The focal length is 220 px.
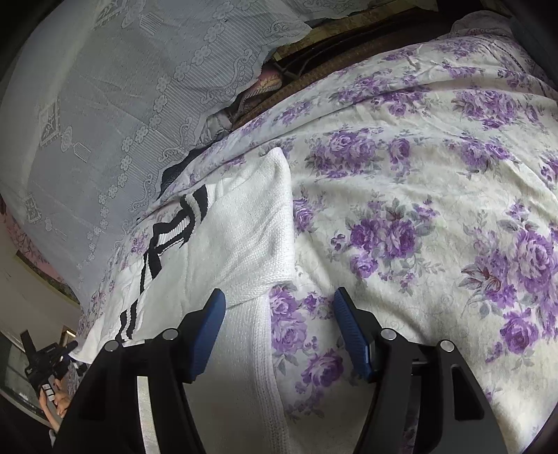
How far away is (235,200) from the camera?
219mm

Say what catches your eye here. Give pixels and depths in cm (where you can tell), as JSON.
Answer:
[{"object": "bed", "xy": [436, 196], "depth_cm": 9.3}, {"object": "woven mat", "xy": [315, 72], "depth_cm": 36.7}, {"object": "white lace cover", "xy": [105, 115]}, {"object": "purple rose-print sheet", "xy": [401, 244], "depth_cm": 9.6}]

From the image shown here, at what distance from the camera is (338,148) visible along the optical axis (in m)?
0.165

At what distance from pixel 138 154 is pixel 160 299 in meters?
0.509

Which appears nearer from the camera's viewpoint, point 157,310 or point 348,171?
point 348,171

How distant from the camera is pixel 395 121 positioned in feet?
0.450

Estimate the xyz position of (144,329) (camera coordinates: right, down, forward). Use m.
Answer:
(-0.165, 0.111, 0.204)

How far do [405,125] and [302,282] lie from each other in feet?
0.465

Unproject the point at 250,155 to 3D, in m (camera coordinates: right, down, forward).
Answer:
(-0.038, -0.105, 0.258)

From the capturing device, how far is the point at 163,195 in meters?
0.411

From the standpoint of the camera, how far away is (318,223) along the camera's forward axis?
146 mm

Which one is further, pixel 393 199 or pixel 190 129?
pixel 190 129

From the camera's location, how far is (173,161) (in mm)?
535

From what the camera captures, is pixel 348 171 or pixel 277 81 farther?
pixel 277 81

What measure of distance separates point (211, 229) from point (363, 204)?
0.150 meters

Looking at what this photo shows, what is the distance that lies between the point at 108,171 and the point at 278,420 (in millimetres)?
749

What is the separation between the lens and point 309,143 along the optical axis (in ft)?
0.626

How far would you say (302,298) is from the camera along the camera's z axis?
12.1 cm
